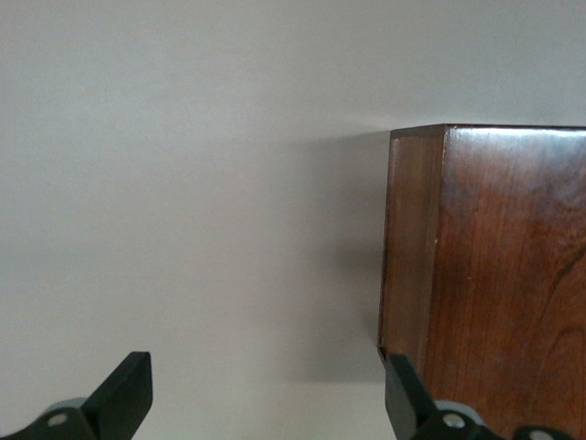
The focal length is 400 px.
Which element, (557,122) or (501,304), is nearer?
(501,304)

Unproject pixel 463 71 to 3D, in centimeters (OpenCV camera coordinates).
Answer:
(24.5, -21.2, 56.9)

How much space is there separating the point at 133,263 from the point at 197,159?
19.2cm

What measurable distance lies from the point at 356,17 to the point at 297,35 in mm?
87

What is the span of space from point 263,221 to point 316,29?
0.933 feet

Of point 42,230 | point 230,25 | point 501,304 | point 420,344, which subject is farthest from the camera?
point 42,230

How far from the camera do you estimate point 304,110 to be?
0.580m

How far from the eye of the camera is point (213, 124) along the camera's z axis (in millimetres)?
583

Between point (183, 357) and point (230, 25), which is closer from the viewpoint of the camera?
point (230, 25)

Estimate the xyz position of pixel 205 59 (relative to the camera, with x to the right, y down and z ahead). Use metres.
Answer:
(-0.124, -0.228, 0.567)

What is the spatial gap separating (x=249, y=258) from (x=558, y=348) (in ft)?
1.345

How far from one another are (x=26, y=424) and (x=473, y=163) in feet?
2.612

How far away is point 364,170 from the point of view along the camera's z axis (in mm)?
595

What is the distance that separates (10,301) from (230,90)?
48.3cm

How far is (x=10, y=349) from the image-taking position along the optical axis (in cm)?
64.5

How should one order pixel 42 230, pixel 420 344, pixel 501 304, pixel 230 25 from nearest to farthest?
pixel 501 304, pixel 420 344, pixel 230 25, pixel 42 230

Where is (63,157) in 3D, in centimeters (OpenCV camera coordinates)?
(-34.2, -9.3, 59.1)

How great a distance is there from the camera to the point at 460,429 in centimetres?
10.3

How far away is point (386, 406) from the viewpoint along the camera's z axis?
156 mm

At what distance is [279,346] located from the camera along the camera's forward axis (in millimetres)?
645

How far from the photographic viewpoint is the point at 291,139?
587mm

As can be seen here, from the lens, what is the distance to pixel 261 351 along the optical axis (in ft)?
2.121

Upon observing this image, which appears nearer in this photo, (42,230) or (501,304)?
(501,304)
